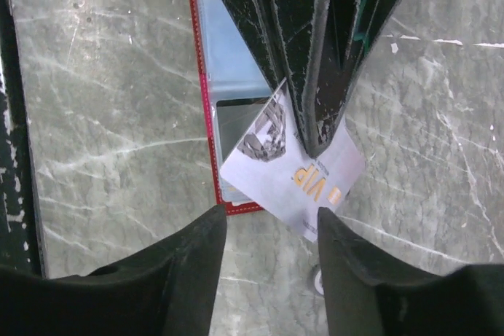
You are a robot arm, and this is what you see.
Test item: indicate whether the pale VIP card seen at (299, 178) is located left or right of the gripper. right
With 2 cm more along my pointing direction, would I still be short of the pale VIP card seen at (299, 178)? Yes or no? no
